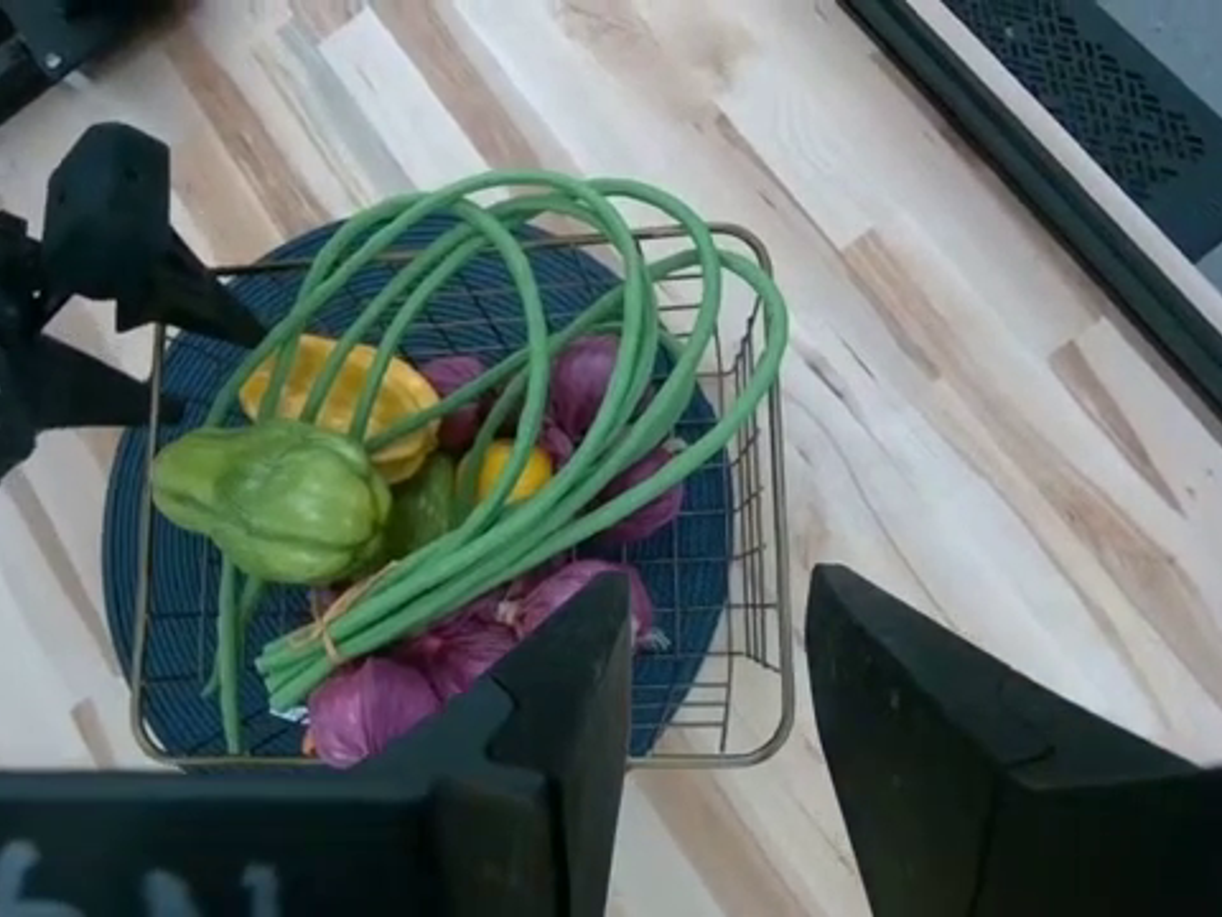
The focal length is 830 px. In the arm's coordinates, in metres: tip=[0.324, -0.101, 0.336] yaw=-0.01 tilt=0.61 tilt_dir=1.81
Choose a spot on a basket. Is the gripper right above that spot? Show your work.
Basket: at (709, 561)
Spot straight below the gripper: (770, 642)
Offset right in the image ≈ -0.031 m
Offset up in the image ≈ 0.043 m
Image right, in the arm's axes = (cos(yaw), sin(yaw)) = (cos(-0.01), sin(-0.01)) = (1.000, -0.010)
Image up, in the arm's axes = (-sin(yaw), cos(yaw)) = (0.010, 1.000)
Move = offset right × image right + offset up × image up = -0.031 × (1.000, -0.010) + 0.043 × (0.010, 1.000) = (-0.031, 0.043) m
Goal = tip + move = (0.324, -0.101) + (-0.031, 0.043) = (0.293, -0.058) m
Distance to move = √((-0.031)² + 0.043²) = 0.053 m
Lined up (within 0.02 m)? 0.053 ≥ 0.02, so no
